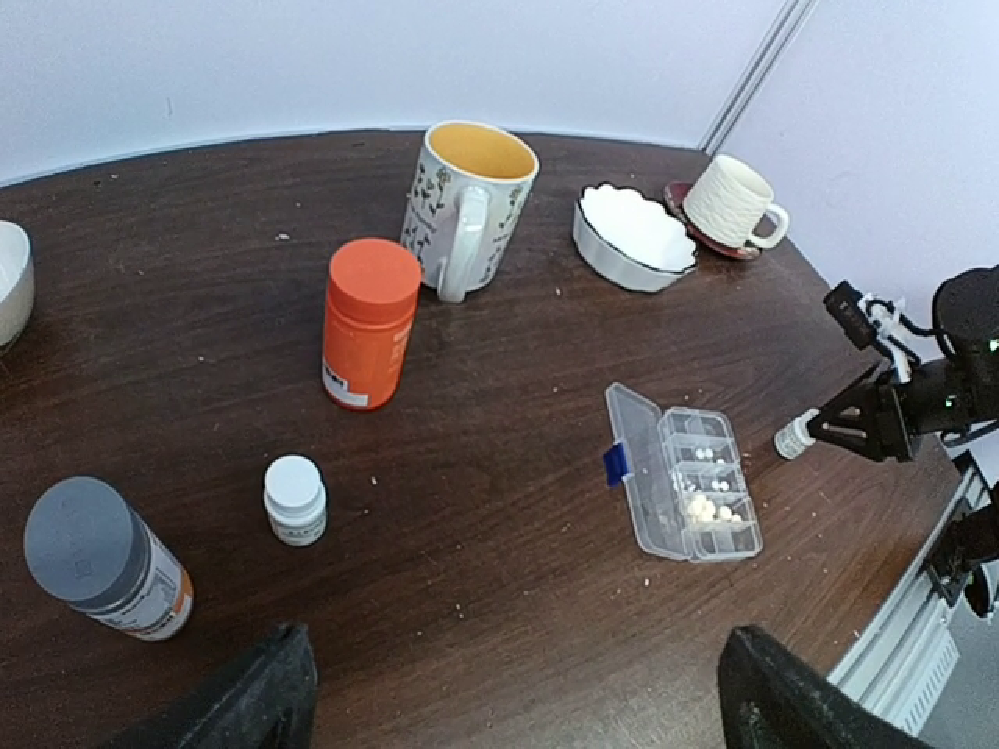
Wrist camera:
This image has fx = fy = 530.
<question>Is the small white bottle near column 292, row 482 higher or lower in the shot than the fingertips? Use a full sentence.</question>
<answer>The small white bottle near column 292, row 482 is higher in the shot.</answer>
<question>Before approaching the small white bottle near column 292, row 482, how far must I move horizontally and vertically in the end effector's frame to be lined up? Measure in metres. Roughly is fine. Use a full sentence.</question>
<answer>The in-plane displacement from the gripper axis to the small white bottle near column 292, row 482 amounts to 0.11 metres left and 0.06 metres down.</answer>
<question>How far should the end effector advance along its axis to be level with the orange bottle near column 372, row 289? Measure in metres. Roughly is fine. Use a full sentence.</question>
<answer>To be level with the orange bottle near column 372, row 289, the gripper must still advance 0.20 metres.</answer>
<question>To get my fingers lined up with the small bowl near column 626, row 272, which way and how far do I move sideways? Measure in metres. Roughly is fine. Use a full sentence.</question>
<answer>The left/right displacement of the small bowl near column 626, row 272 relative to the tool tip is 0.10 metres right.</answer>
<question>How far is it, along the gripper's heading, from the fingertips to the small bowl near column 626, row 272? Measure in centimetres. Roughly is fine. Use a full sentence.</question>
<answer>The approach depth from the fingertips to the small bowl near column 626, row 272 is about 43 centimetres.</answer>
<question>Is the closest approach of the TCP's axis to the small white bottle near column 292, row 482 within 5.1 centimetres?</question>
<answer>no</answer>
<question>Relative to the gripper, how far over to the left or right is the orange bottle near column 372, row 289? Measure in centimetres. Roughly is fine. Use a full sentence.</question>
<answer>The lateral move that lines the hand up with the orange bottle near column 372, row 289 is 8 centimetres left.</answer>
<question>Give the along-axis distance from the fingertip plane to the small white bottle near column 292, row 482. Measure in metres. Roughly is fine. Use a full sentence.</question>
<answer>The axial distance from the jaws to the small white bottle near column 292, row 482 is 0.14 metres.</answer>
